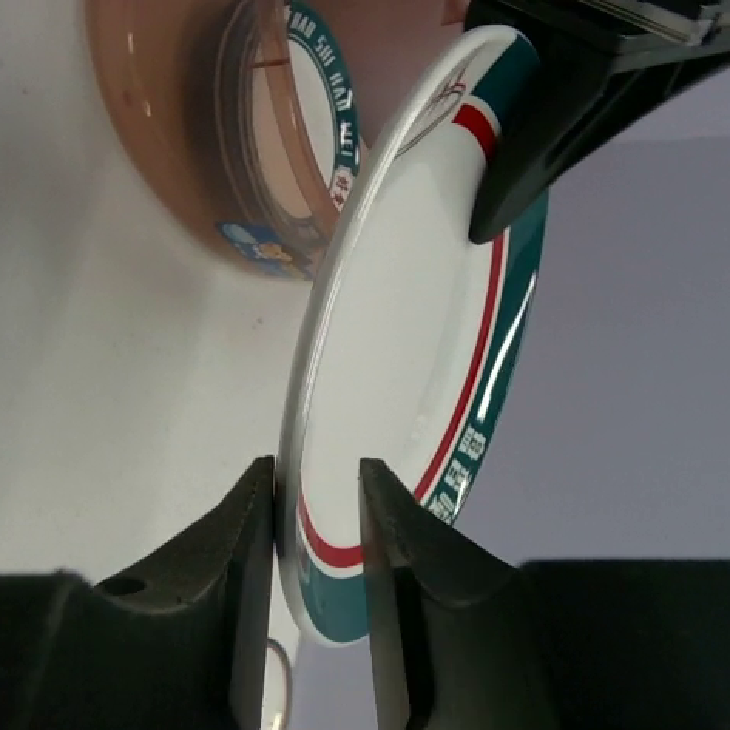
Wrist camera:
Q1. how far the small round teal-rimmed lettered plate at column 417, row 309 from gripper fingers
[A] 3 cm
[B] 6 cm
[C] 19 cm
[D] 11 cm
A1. [D]

